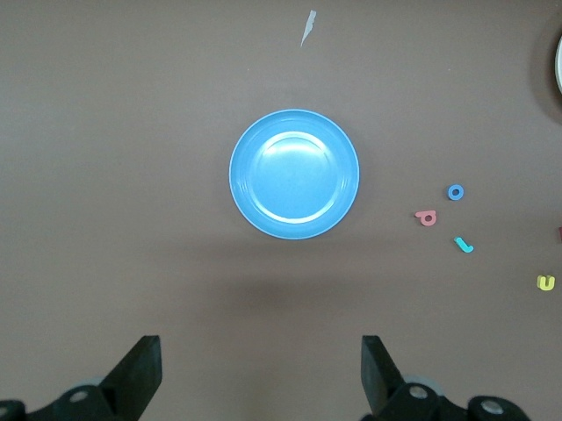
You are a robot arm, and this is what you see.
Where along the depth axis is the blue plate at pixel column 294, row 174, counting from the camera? 53.5 centimetres
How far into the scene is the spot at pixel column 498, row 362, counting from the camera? 57.9 centimetres
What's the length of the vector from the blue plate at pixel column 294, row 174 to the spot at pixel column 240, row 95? 14.8 centimetres
